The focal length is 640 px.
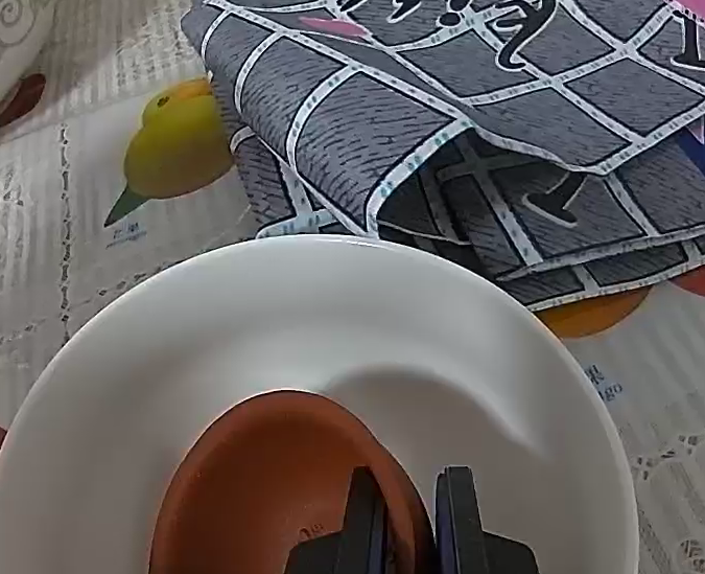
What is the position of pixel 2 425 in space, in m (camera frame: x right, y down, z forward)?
(-0.121, 0.045, 0.194)

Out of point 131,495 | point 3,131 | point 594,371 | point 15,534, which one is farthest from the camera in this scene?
point 3,131

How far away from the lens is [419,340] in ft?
0.434

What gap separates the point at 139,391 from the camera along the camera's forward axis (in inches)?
5.40

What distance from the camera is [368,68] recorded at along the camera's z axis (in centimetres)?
16.1

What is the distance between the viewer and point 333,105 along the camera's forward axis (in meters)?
0.154

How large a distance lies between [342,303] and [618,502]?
70 millimetres

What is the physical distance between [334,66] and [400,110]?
3.3 centimetres

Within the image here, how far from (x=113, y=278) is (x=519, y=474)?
0.160 m

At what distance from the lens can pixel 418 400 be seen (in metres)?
0.137

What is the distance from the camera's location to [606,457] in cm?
9.9

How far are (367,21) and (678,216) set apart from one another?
13.3cm

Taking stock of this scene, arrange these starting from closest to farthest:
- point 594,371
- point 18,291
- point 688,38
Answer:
point 594,371 < point 688,38 < point 18,291

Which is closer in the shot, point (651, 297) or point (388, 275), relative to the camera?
point (388, 275)

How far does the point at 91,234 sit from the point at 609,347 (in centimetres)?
19.2

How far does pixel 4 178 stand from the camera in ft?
0.895

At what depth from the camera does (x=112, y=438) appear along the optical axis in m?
0.134

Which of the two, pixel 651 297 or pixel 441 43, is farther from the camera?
pixel 441 43

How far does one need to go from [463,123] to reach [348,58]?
5.2cm

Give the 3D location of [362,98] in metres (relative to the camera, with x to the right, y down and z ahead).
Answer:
(0.002, -0.045, 0.151)

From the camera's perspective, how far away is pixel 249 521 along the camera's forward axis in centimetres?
12.6

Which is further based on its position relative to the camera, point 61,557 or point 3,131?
point 3,131

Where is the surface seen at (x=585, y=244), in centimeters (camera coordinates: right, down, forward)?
(6.3, -1.2, 16.7)
